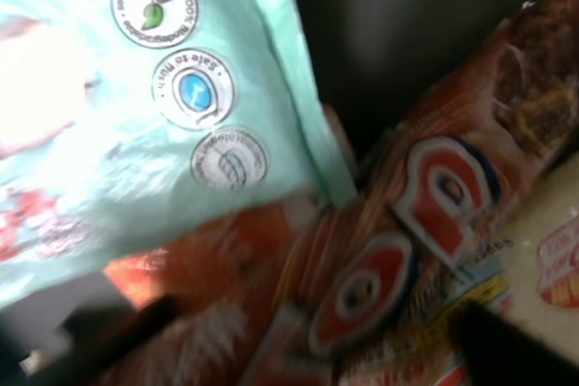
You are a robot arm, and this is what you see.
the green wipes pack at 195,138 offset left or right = left: 2 cm
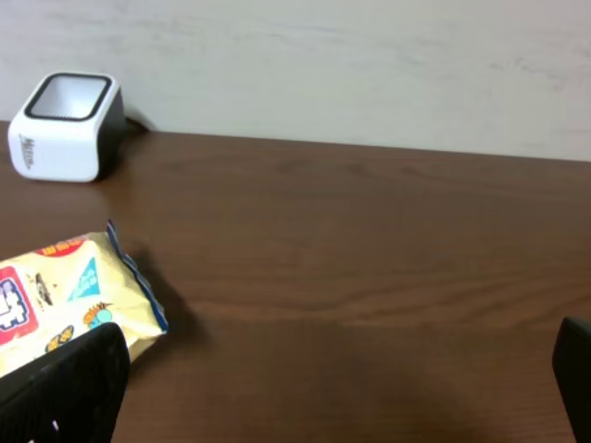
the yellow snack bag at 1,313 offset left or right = left: 18 cm
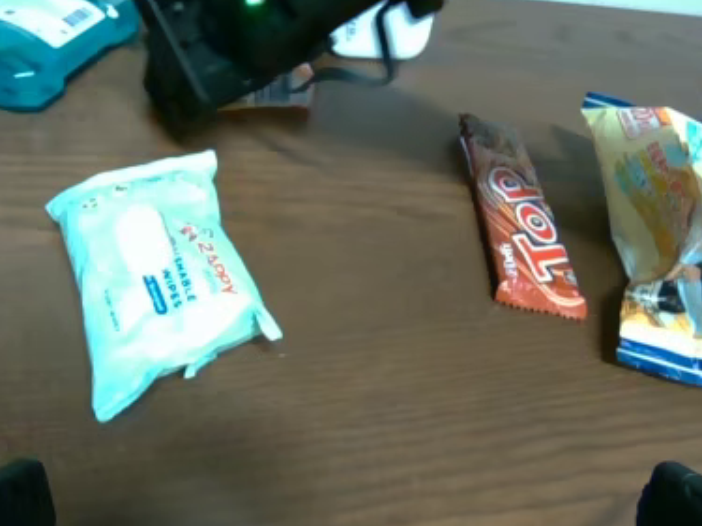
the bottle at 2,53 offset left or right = left: 19 cm
